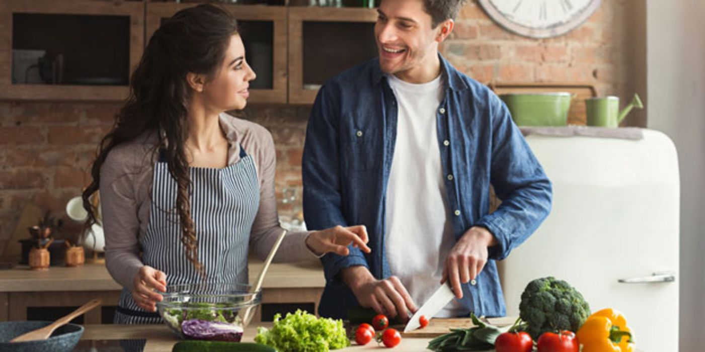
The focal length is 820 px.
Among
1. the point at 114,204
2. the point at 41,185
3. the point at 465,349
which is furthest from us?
the point at 41,185

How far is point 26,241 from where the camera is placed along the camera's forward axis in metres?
3.34

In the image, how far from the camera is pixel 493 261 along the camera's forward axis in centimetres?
221

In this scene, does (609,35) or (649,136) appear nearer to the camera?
(649,136)

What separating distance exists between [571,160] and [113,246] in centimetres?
184

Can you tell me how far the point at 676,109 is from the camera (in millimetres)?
3730

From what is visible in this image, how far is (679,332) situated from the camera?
3738mm

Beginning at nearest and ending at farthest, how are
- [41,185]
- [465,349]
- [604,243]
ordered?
[465,349] → [604,243] → [41,185]

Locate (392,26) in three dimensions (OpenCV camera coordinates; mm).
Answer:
(100, -377, 2062)

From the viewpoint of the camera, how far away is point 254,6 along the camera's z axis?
3.57 m

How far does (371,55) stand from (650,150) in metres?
1.28

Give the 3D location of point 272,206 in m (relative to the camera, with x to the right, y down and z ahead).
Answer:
(-0.22, 0.08, 2.23)

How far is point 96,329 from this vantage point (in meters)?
1.89

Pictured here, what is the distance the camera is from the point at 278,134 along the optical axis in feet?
12.8

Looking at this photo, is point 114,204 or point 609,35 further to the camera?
point 609,35

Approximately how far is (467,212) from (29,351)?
1.11 meters

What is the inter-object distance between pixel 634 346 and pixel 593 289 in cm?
155

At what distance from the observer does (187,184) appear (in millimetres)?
2080

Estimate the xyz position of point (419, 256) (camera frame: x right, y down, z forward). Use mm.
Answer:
(174, 210, 2129)

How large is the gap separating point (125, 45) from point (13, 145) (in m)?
0.73

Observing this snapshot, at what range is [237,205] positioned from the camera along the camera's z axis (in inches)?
83.4

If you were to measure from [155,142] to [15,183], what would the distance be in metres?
1.96

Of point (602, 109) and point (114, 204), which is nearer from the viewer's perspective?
point (114, 204)
